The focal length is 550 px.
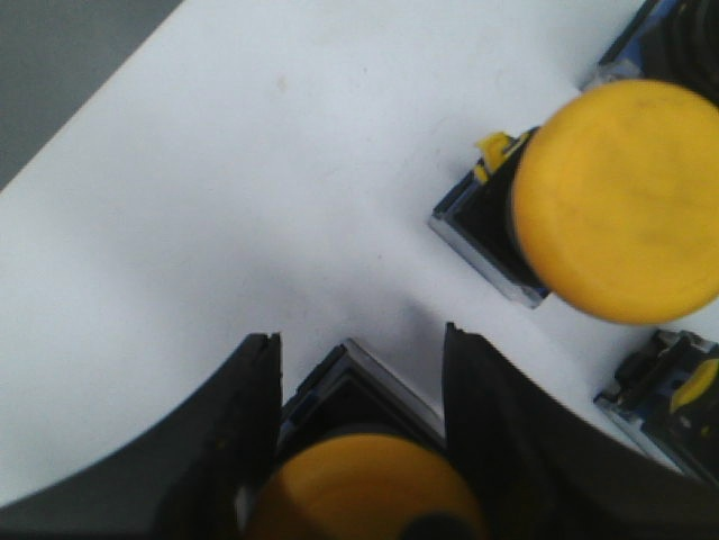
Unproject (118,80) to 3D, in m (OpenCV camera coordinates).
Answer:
(-0.067, -0.046, 0.154)

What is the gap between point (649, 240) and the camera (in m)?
0.084

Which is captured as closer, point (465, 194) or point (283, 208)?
point (465, 194)

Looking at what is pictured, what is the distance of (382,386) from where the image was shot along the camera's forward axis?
148mm

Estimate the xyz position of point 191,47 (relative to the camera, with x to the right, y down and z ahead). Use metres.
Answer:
(-0.047, -0.055, 0.155)

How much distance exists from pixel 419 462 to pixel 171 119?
11.6 cm

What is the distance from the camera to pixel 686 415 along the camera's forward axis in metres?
0.120

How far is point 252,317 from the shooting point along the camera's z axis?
0.155 m

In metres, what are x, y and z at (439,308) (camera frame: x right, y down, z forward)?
(0.023, 0.018, 0.158)

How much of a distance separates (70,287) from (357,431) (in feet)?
0.286

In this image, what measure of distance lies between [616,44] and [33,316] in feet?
0.568

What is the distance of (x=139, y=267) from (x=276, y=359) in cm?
5.5

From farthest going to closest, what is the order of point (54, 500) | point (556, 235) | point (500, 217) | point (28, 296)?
1. point (28, 296)
2. point (500, 217)
3. point (556, 235)
4. point (54, 500)

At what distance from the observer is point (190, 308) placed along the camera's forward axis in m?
0.154

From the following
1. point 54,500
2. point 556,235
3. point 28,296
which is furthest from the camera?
point 28,296

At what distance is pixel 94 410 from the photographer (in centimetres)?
15.1

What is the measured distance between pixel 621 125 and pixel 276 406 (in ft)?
0.291

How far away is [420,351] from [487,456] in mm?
60

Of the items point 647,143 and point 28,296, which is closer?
point 647,143

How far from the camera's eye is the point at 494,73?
0.160 m

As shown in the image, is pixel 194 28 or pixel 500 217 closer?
pixel 500 217

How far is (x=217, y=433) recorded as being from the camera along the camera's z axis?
80 millimetres

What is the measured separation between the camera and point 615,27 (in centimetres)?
16.1
